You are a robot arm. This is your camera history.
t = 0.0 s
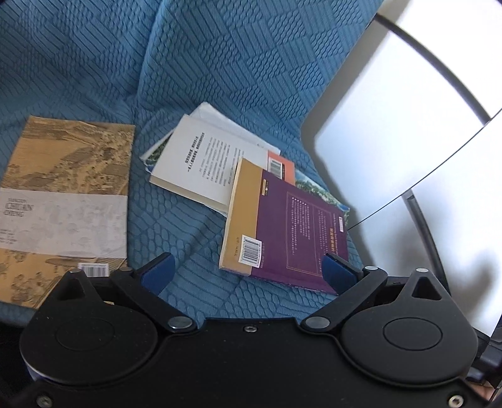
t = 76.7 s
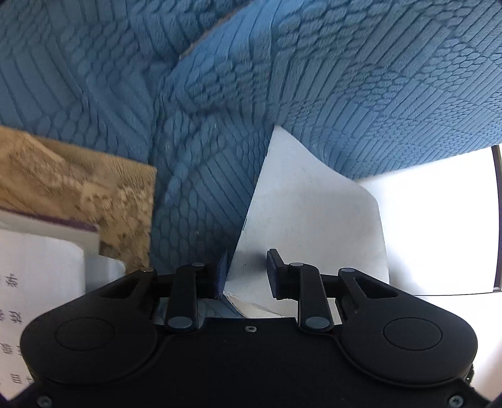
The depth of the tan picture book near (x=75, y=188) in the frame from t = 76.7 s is 3.7 inches.
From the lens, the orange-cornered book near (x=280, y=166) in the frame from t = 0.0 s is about 15.8 inches away.
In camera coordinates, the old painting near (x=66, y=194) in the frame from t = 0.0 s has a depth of 8.6 inches.
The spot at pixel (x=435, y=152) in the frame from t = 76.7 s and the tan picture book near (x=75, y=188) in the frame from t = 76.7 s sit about 17.1 inches from each other.
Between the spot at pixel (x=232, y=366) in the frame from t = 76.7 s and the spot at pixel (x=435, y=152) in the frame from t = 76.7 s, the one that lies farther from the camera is the spot at pixel (x=435, y=152) in the frame from t = 76.7 s.
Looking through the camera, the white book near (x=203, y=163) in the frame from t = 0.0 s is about 12.8 inches away.
